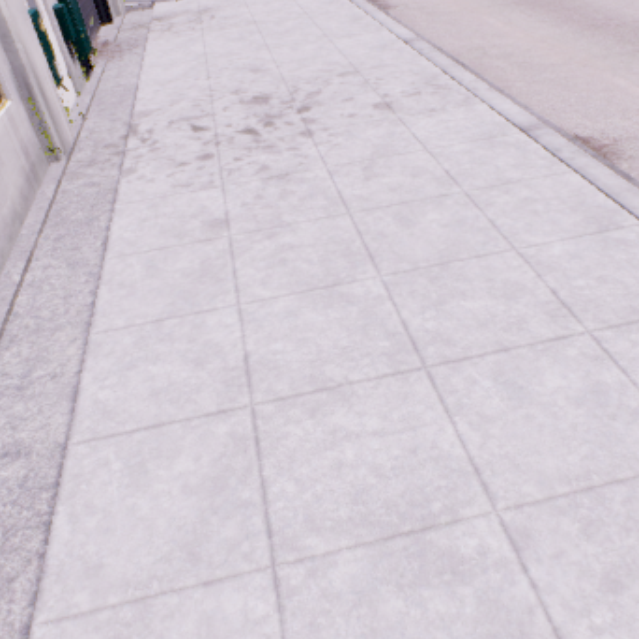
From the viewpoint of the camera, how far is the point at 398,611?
113 inches

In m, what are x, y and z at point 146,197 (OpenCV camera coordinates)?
(-2.01, -1.43, 7.14)

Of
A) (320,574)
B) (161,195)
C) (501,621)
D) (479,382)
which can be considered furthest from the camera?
(161,195)

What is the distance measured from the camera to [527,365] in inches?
163

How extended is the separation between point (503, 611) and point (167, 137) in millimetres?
7746

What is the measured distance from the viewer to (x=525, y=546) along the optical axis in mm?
3062

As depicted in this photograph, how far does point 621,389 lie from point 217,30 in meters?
13.2

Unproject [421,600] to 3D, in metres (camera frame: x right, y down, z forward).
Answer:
(0.51, 1.40, 2.91)

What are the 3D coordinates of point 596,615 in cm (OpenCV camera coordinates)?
(132, 140, 274)

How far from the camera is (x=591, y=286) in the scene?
4757mm

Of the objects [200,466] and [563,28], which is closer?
[200,466]

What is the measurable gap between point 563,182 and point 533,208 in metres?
0.67

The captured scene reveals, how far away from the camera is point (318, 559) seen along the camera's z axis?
3.16m

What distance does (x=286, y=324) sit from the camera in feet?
15.9

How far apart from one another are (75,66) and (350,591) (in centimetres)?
1127

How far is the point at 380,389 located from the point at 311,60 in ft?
28.8

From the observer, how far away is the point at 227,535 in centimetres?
335

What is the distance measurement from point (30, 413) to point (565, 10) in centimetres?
1375

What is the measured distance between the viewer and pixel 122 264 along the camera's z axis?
5.94 meters

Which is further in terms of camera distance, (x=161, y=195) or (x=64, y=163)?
(x=64, y=163)

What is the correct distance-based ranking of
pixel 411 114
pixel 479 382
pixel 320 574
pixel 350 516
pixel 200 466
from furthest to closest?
pixel 411 114, pixel 479 382, pixel 200 466, pixel 350 516, pixel 320 574

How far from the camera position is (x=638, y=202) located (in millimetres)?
5676

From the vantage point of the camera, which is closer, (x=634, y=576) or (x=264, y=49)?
(x=634, y=576)
